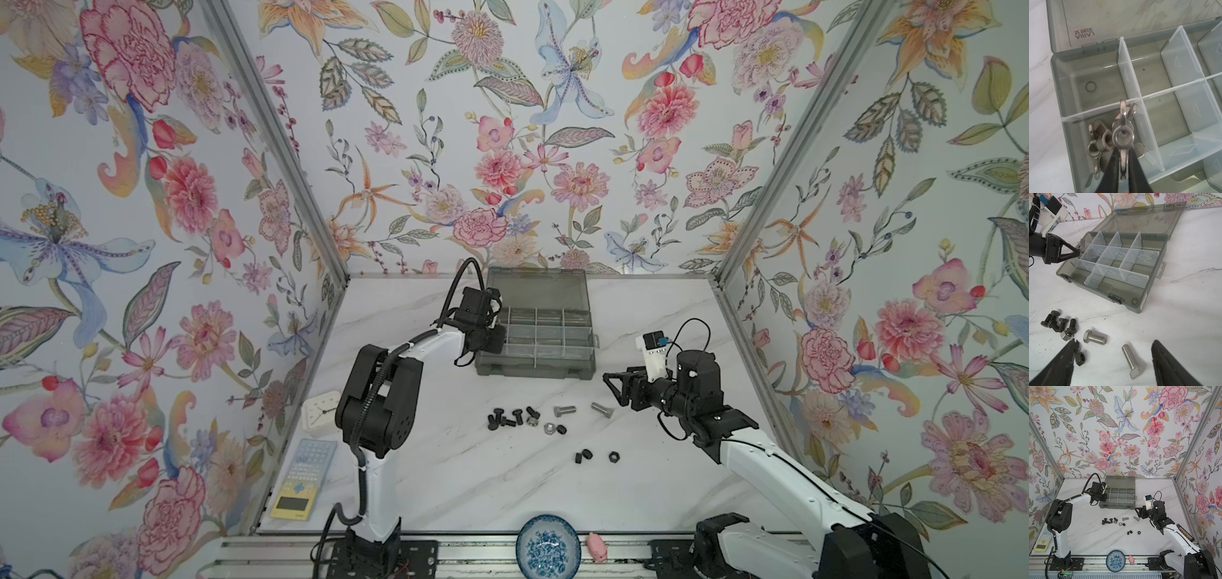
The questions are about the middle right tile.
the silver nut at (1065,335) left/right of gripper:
Left
